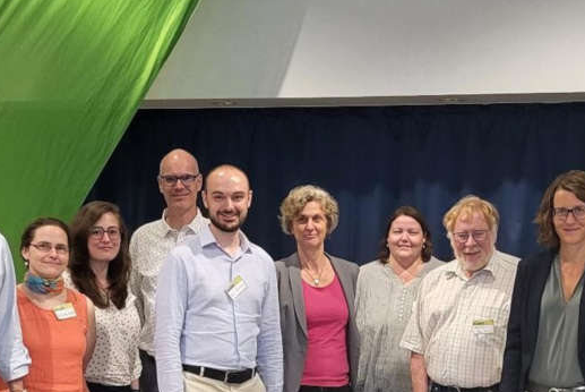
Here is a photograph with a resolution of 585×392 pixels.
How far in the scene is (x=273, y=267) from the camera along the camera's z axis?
3.07 meters

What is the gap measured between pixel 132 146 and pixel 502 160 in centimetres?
180

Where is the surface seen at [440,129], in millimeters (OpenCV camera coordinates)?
(672, -300, 3916)

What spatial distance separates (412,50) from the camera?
11.6 ft

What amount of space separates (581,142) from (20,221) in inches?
92.1

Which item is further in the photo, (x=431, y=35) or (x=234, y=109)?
(x=234, y=109)

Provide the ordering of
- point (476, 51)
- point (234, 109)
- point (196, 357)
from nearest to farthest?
point (196, 357), point (476, 51), point (234, 109)

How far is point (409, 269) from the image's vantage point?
3430 millimetres

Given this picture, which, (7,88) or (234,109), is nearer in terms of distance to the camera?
(7,88)

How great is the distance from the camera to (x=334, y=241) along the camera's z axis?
4.05m

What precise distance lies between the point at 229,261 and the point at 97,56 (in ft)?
3.36

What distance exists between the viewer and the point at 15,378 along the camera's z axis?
2673mm

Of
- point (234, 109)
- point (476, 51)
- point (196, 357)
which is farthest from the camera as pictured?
point (234, 109)

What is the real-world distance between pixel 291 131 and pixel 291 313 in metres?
1.21

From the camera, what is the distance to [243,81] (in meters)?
3.67

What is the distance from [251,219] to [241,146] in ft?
1.16

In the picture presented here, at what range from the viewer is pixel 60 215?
3277 mm

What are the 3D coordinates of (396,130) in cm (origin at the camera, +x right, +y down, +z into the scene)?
(48, -30, 397)

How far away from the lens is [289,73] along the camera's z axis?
3637 mm

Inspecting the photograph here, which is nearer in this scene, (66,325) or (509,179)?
(66,325)

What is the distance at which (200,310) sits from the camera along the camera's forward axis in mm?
2883

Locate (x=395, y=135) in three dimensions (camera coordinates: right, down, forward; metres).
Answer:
(0.47, -0.28, 3.98)

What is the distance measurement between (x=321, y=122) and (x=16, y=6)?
1491 mm
